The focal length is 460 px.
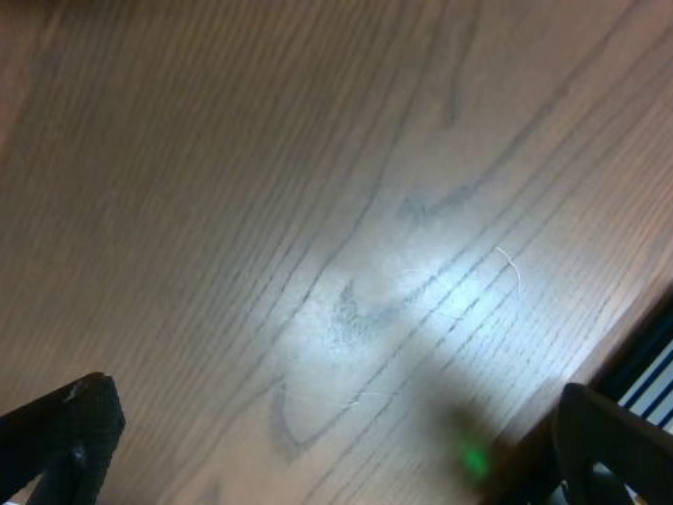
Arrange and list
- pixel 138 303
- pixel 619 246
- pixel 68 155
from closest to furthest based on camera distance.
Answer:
pixel 68 155, pixel 138 303, pixel 619 246

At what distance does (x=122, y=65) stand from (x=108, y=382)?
0.158m

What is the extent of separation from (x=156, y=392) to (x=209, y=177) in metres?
0.126

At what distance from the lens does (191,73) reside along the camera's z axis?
204 mm

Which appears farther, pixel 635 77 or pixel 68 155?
pixel 635 77

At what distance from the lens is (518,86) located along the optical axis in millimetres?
236

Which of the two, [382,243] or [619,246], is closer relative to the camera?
[382,243]

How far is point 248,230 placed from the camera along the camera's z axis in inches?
9.20

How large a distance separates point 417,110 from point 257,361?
162 millimetres

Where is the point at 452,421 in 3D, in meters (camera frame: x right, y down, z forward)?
(0.077, 0.113, 0.306)

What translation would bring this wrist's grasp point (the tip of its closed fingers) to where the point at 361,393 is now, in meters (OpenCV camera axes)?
(0.016, 0.053, 0.188)

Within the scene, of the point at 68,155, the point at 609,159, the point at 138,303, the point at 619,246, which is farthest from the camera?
the point at 619,246

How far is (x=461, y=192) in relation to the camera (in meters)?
0.250

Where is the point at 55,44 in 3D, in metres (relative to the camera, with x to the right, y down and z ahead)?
(-0.119, -0.088, 0.189)

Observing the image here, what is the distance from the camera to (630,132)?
25.8cm

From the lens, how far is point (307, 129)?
22.2 centimetres

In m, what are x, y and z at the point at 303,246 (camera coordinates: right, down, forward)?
(-0.018, -0.003, 0.243)

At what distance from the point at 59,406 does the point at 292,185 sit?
0.547 feet

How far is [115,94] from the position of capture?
0.658 ft

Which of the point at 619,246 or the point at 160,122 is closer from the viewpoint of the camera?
the point at 160,122

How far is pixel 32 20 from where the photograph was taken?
0.185 metres

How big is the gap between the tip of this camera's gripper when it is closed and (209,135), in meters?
0.161

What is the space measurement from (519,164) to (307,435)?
20.5cm

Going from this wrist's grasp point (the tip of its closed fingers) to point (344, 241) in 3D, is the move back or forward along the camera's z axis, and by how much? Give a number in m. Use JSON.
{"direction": "forward", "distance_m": 0.151}

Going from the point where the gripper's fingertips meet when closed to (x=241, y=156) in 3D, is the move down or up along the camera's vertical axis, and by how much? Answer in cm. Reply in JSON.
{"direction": "up", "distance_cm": 8.1}

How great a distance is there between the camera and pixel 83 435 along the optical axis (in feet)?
0.274

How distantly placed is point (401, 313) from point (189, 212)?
0.432ft
